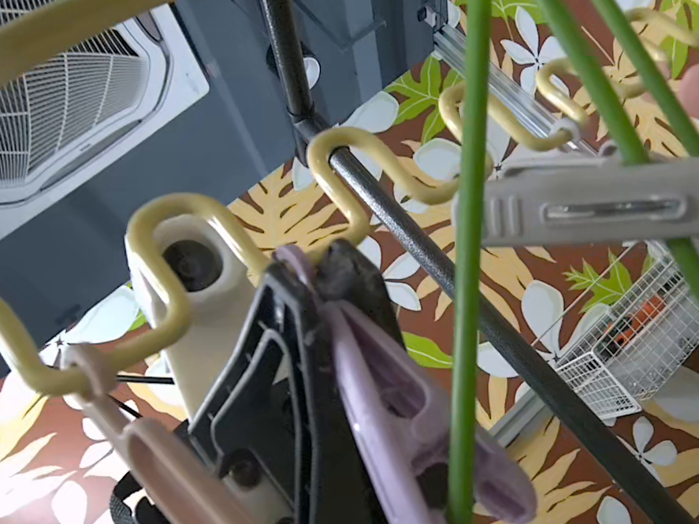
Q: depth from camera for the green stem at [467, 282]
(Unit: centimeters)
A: It's 9.7 centimeters away.
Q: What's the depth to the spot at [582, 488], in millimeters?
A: Roughly 631 millimeters from the viewpoint.
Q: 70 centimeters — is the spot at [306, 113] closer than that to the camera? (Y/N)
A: Y
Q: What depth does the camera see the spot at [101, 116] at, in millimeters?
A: Maybe 2009 millimeters.
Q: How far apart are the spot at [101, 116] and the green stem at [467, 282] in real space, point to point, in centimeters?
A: 211.6 centimeters or so.
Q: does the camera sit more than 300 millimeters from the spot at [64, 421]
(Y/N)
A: Y
